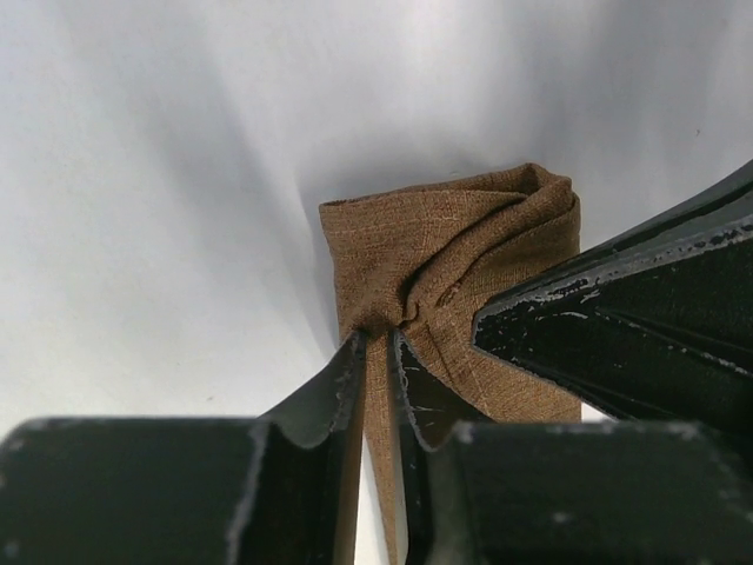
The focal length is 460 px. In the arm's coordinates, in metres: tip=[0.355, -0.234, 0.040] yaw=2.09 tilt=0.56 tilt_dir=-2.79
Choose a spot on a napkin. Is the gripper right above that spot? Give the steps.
Napkin: at (459, 259)
Spot straight below the gripper: (364, 308)
Offset right in the picture ≈ 0.027 m
Offset up in the picture ≈ 0.026 m
Picture right, in the arm's axes = (cos(yaw), sin(yaw)) = (cos(2.09), sin(2.09)) = (-0.496, 0.868)
Picture up, in the arm's axes = (-sin(yaw), cos(yaw)) = (-0.868, -0.496)
Move = offset right * picture right + offset up * picture up = 0.027 * (-0.496, 0.868) + 0.026 * (-0.868, -0.496) = (-0.036, 0.011) m
New position = tip + move = (0.355, -0.234) + (-0.036, 0.011) = (0.319, -0.223) m
Distance to move = sqrt((-0.036)^2 + 0.011^2) = 0.038 m
Lined up (within 0.02 m)? 0.038 >= 0.02, so no
